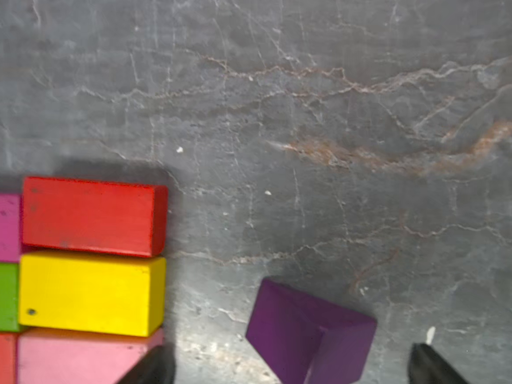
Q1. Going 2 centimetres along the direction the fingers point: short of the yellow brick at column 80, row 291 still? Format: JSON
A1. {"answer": true}

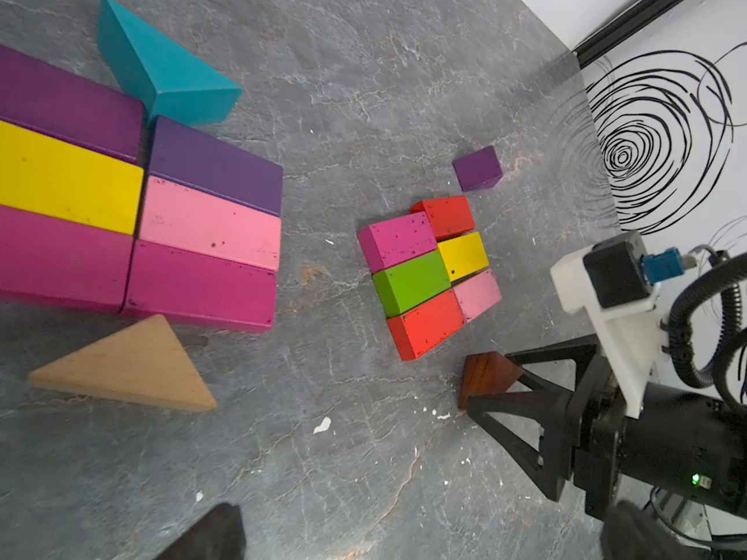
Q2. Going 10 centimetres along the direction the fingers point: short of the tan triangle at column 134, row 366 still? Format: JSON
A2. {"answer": false}

